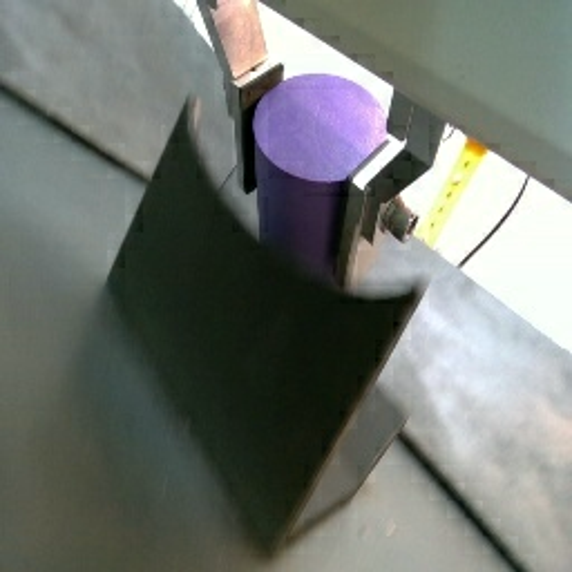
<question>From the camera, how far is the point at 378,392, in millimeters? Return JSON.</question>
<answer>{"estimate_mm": 191}</answer>
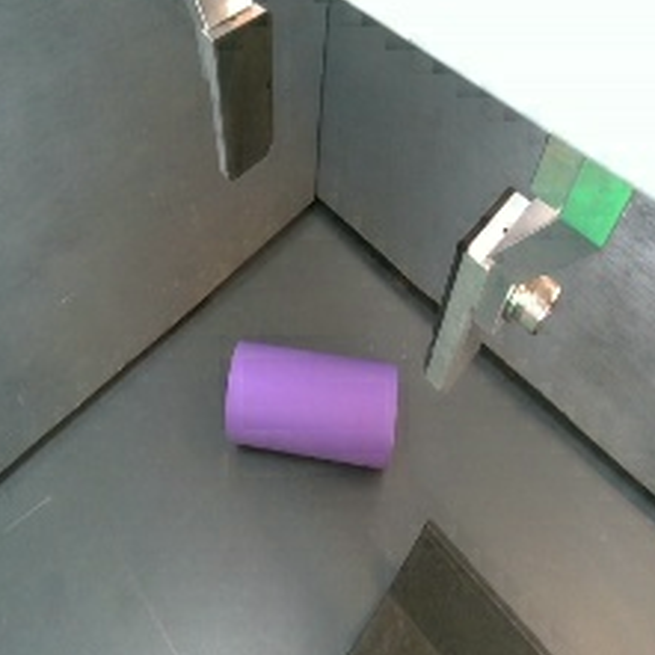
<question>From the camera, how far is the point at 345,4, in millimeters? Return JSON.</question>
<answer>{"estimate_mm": 398}</answer>
